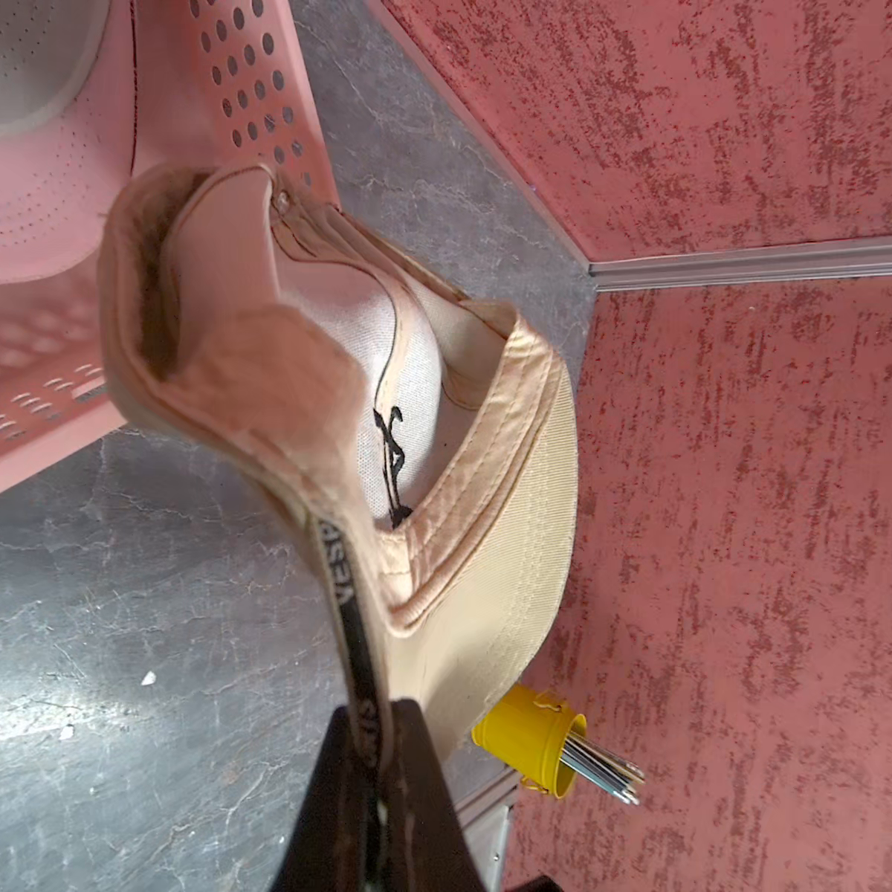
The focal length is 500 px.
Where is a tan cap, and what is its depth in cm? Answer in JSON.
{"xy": [472, 602], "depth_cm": 18.6}
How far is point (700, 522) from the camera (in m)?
0.683
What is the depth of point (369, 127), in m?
0.396
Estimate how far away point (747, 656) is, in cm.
63.0
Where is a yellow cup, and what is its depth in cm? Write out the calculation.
Pixel: (526, 726)
Edge pixels: (514, 769), (562, 700)
Apparent size = sqrt((562 - 514)^2 + (769 - 700)^2) = 84 px
Actual size: about 9.9 cm
Distance from the camera = focal length * actual size / apparent size = 500 * 9.9 / 84 = 58.9 cm
